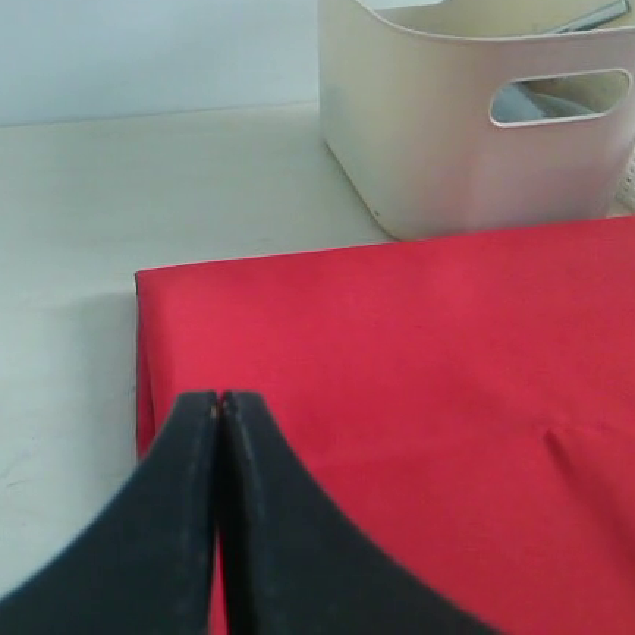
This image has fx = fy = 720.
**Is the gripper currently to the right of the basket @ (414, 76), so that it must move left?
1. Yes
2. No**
2

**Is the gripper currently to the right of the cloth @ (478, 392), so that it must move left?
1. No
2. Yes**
1

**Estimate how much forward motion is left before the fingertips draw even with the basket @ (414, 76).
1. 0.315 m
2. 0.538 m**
1

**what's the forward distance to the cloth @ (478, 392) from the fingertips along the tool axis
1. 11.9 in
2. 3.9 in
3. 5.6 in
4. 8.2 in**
4

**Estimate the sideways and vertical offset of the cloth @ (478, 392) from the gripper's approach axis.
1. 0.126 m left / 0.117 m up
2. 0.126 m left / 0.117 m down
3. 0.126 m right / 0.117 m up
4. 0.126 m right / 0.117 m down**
4

